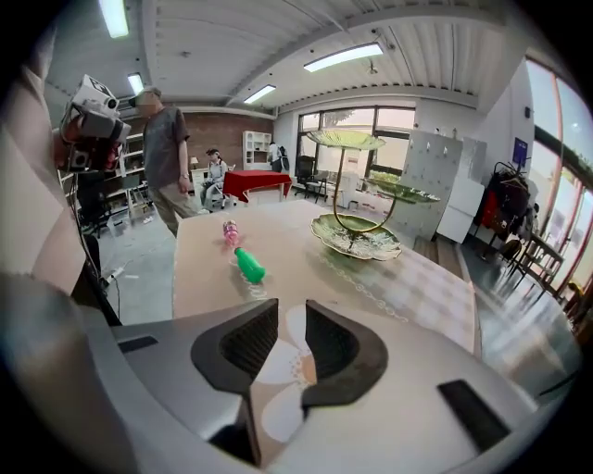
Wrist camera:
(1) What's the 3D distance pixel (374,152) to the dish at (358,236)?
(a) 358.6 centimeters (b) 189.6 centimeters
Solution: a
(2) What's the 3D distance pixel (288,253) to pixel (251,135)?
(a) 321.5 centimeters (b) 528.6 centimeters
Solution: b
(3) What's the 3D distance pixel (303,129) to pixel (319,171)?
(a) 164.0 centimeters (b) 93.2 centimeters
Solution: a
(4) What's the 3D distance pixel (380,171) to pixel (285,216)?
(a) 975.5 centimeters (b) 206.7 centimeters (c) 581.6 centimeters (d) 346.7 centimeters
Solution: d
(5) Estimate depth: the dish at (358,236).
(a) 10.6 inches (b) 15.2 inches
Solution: b
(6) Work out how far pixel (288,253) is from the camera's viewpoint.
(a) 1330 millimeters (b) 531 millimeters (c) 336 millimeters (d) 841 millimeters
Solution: c
